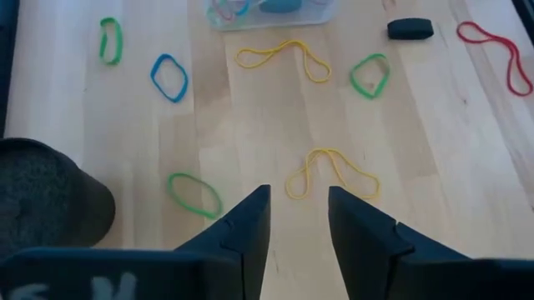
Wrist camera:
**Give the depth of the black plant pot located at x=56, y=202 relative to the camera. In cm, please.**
About 23.1 cm from the camera.

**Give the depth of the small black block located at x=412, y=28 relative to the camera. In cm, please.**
About 36.0 cm from the camera.

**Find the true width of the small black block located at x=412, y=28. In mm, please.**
Around 27 mm across.

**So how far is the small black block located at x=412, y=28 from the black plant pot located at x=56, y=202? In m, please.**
The distance is about 0.451 m.

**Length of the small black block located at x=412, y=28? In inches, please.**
around 2.3 in

